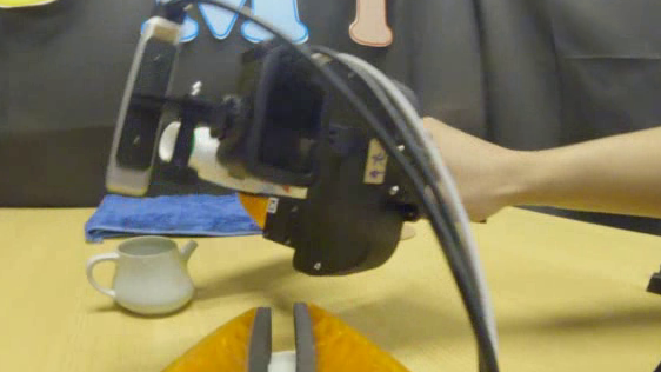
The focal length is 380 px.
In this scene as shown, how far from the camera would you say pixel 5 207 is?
0.59 meters

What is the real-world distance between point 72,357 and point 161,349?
0.269 feet

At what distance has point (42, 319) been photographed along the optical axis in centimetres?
27.3

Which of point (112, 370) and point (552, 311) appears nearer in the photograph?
point (112, 370)

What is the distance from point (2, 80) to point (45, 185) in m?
0.28

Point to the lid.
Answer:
[282, 369]

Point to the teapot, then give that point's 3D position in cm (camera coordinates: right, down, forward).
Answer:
(145, 276), at (-17.4, 10.4, 32.2)

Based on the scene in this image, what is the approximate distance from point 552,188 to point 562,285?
0.789 feet

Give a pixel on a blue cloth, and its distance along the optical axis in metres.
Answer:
[174,216], 0.587 metres

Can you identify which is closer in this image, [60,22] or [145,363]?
[145,363]

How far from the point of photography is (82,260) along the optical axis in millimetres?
430

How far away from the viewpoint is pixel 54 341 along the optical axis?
0.806 feet

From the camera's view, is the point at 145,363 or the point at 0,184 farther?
the point at 0,184

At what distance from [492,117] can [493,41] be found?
0.832 ft

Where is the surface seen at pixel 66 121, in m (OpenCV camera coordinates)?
(-0.539, -0.140, 0.622)

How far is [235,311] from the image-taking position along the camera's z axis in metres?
0.36

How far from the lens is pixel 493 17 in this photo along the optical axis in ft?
3.10

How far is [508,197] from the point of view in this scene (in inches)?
10.28

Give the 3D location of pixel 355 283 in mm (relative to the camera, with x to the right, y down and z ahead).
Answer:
(33, 134, 444)

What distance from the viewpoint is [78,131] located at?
0.64m
